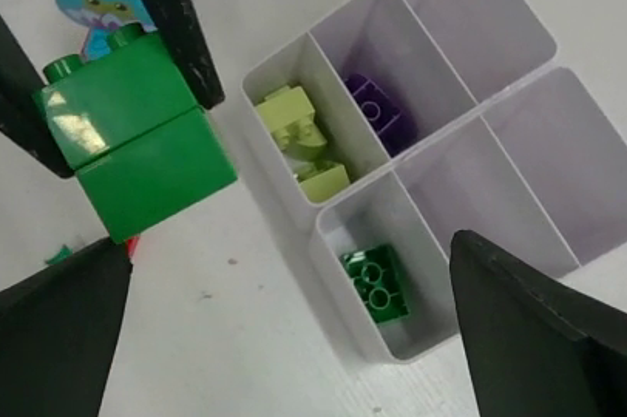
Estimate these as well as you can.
From the camera's view, does the gripper sit left or right of the green brick at x=172, y=166?
A: right B: left
A
So if the arm pushes the gripper 2cm forward, do the fingertips end up past the green brick at x=172, y=166 or not?
A: Yes B: No
A
Using the wrist camera's axes, express the position of the white tray at x=484, y=158 relative to the green lego at x=374, y=269 as left/right, up/down and forward/back distances.
A: 6cm to the right, 7cm down, 5cm back B: 6cm to the left, 7cm down, 5cm back C: 6cm to the right, 7cm up, 5cm back D: 6cm to the left, 7cm up, 5cm back
C
